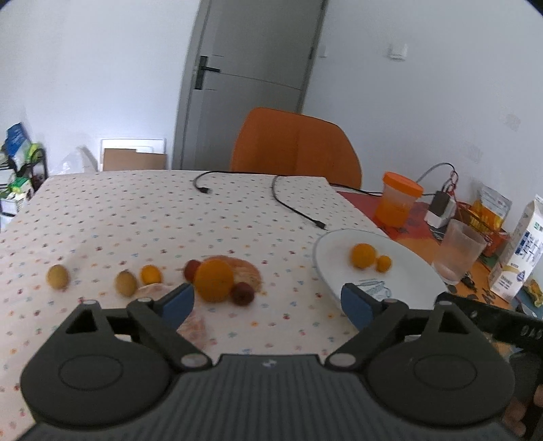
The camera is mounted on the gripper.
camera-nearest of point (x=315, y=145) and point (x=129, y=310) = Point (x=129, y=310)
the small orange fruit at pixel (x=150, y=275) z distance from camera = 24.2 cm
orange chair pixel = (x=295, y=146)
